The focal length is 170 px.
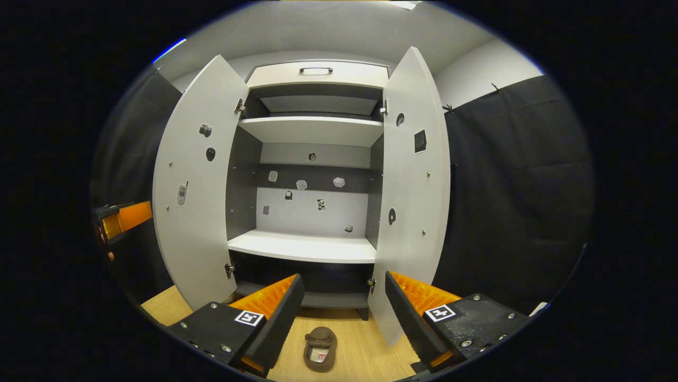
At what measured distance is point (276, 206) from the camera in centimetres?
72.1

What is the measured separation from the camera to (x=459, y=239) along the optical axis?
0.859 metres

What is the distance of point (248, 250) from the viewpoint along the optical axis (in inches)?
17.47

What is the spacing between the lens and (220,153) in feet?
1.261

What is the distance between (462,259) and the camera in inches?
31.45

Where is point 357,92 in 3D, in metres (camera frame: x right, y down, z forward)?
(0.068, -0.447, 0.534)

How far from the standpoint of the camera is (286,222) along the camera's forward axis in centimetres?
72.8

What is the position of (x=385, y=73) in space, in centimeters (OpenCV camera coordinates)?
(18.1, -54.4, 48.0)

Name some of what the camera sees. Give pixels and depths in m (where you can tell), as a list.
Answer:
- open cabinet [302,246]: 0.536 m
- floor [365,361]

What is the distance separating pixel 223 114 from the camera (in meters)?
0.342

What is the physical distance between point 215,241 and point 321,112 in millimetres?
752

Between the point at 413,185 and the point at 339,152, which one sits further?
the point at 339,152

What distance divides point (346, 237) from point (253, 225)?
0.424 meters

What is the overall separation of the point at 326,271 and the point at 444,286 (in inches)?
35.45

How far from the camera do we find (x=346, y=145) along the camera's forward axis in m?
0.745

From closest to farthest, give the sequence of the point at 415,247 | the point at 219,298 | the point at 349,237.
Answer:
1. the point at 415,247
2. the point at 219,298
3. the point at 349,237

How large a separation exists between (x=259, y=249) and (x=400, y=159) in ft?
1.615

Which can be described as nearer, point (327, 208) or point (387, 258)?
point (387, 258)
